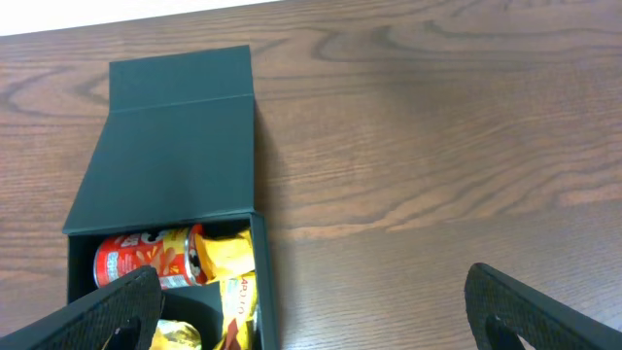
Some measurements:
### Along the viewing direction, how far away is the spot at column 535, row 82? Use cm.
43.8 cm

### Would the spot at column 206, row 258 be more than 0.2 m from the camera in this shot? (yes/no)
yes

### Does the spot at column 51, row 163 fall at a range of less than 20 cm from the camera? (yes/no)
no

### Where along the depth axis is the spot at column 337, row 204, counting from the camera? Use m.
0.409 m

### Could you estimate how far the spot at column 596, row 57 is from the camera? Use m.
0.444 m

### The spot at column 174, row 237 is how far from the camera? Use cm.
33.8 cm

